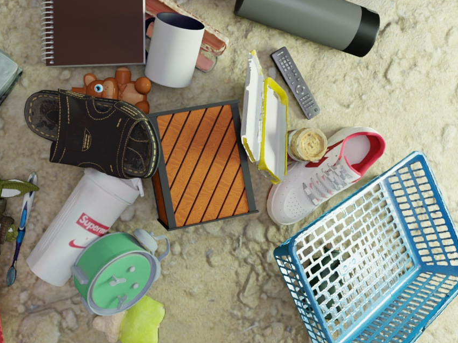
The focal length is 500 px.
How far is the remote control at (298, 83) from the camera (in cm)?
89.0
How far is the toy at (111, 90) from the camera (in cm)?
80.8
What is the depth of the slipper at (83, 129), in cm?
73.0
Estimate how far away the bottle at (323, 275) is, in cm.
87.8
